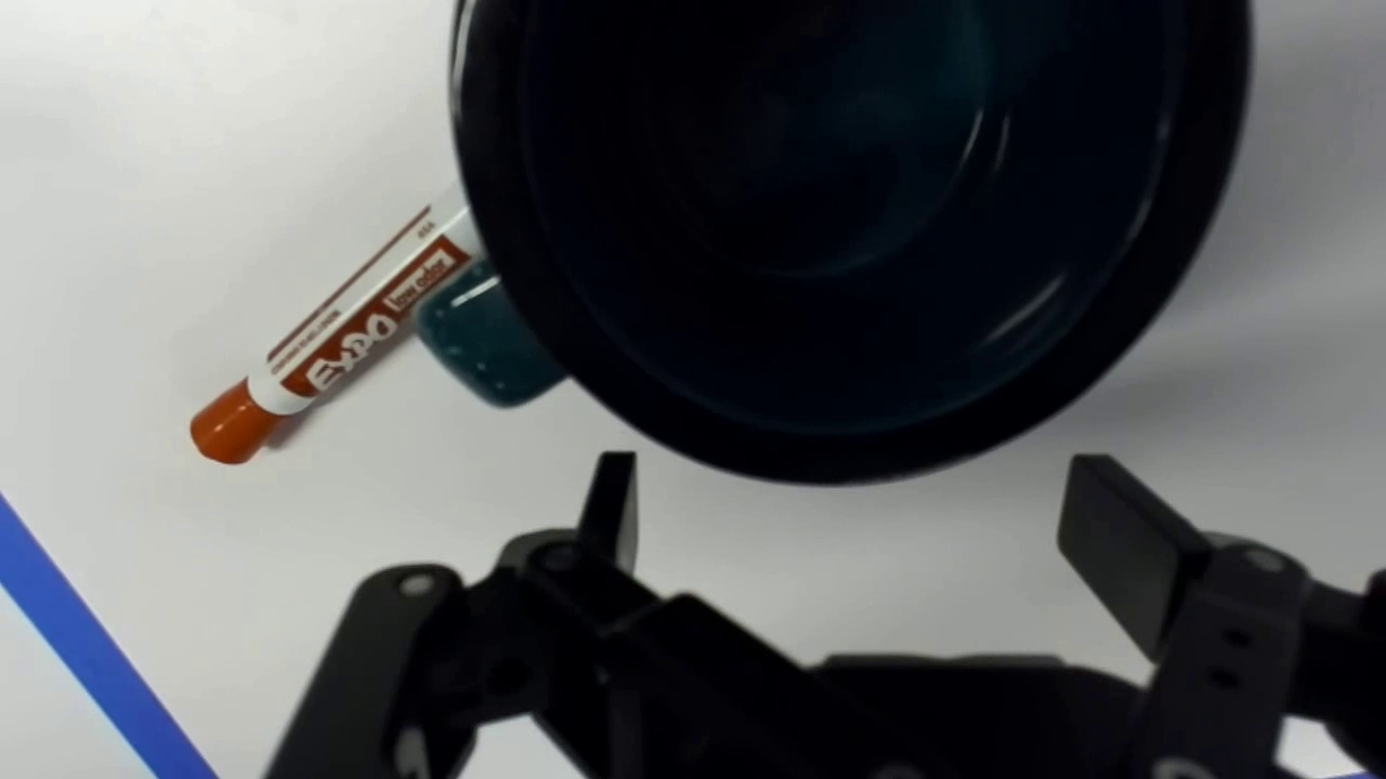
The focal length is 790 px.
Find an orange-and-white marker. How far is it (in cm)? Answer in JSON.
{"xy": [430, 250], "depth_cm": 20.4}
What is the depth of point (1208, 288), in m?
0.201
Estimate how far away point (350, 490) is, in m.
0.244
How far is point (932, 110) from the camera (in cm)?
17.1
